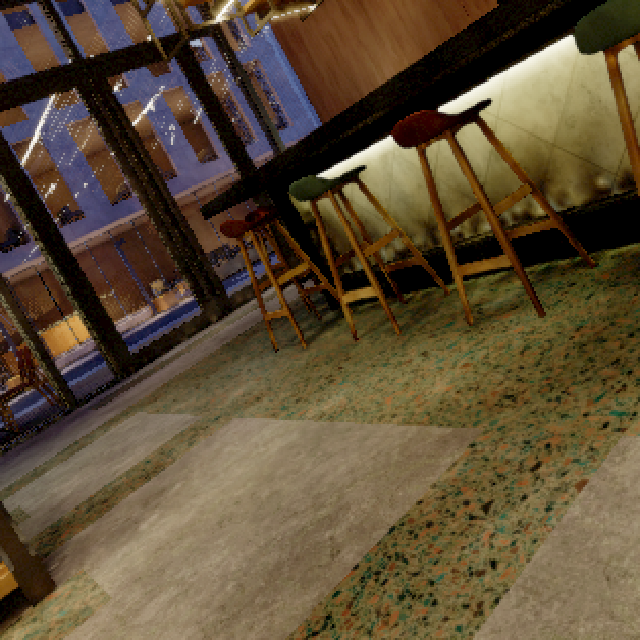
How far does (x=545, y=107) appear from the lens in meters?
2.94

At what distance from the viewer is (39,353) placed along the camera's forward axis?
24.9 ft

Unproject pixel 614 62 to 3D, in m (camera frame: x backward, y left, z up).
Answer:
(-1.98, -0.98, 0.85)

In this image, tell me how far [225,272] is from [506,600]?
21.7m

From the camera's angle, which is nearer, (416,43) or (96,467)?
(96,467)

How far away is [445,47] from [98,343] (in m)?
6.26

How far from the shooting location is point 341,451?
254 centimetres

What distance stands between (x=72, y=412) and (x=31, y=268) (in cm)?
2062

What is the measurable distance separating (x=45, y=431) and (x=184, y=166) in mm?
20754

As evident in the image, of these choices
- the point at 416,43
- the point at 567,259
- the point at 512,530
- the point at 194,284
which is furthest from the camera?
the point at 194,284

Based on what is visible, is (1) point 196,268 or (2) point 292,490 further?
(1) point 196,268

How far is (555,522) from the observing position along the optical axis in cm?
150

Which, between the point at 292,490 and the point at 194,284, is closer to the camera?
the point at 292,490

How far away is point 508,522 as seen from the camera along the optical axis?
1.60 meters

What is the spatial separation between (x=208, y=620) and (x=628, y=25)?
2.13 m

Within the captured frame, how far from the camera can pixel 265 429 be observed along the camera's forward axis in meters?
3.31

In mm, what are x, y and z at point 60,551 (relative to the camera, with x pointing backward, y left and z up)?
(-3295, 1157, -1016)

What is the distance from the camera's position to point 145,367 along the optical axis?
7.95 meters

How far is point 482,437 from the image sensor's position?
204cm

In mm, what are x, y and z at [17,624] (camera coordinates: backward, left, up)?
(-2752, 1103, -1101)

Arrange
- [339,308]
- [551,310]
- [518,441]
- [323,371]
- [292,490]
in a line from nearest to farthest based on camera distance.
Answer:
[518,441], [292,490], [551,310], [323,371], [339,308]

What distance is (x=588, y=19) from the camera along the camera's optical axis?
1.89m

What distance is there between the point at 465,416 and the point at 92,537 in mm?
1906
